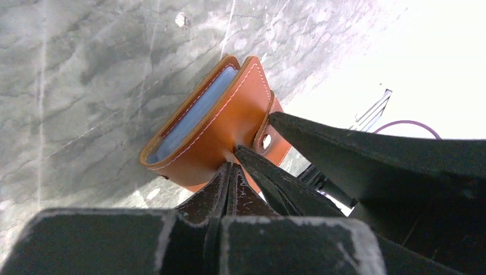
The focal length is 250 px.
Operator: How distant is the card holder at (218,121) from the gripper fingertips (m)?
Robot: 0.037 m
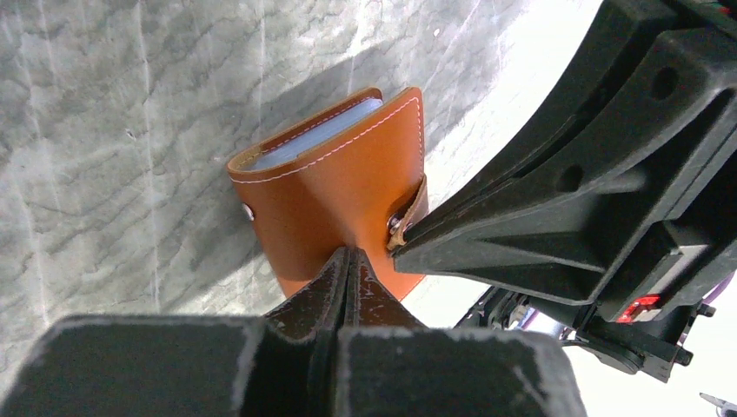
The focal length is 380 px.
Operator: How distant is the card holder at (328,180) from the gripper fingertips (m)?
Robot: 0.036 m
